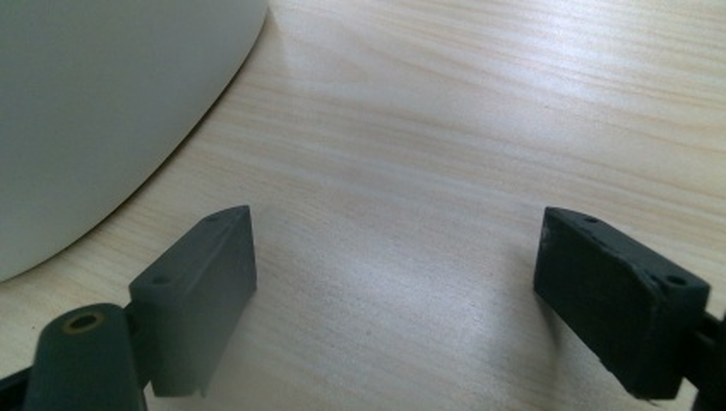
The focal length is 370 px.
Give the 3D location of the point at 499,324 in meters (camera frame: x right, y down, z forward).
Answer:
(0.043, 0.038, 0.117)

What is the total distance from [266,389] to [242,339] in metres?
0.017

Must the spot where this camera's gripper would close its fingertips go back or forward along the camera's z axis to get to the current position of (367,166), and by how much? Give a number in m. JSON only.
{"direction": "forward", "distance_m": 0.034}

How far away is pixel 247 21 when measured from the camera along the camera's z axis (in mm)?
166

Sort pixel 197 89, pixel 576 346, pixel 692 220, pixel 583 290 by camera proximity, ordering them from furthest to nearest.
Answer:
pixel 197 89
pixel 692 220
pixel 576 346
pixel 583 290

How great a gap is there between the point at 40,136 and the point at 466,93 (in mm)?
152

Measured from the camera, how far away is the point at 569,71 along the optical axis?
16.3cm

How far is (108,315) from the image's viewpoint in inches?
2.36

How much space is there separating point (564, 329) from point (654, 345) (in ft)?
0.172

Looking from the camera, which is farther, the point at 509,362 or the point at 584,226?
the point at 509,362

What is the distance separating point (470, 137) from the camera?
150mm

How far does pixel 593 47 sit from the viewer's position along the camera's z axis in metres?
0.170

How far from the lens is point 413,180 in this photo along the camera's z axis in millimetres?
142

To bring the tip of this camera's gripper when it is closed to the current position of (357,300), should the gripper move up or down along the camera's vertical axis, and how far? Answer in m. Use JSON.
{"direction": "down", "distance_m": 0.025}

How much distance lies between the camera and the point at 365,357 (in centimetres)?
11.5

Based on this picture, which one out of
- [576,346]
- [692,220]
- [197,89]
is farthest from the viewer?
[197,89]

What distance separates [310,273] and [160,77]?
0.091 metres

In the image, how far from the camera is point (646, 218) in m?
0.130

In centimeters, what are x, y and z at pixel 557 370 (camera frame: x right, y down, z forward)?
(5.8, 4.9, 11.0)

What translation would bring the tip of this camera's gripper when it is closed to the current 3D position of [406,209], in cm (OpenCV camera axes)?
(0.7, -0.5, 2.5)

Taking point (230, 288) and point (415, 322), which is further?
point (415, 322)

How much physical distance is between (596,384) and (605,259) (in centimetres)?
4.2

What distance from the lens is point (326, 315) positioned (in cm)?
12.1

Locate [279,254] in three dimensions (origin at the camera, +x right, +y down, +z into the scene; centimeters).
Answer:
(-2.9, 1.7, 13.2)

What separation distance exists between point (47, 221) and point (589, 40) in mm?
234

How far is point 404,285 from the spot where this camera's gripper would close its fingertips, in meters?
0.024
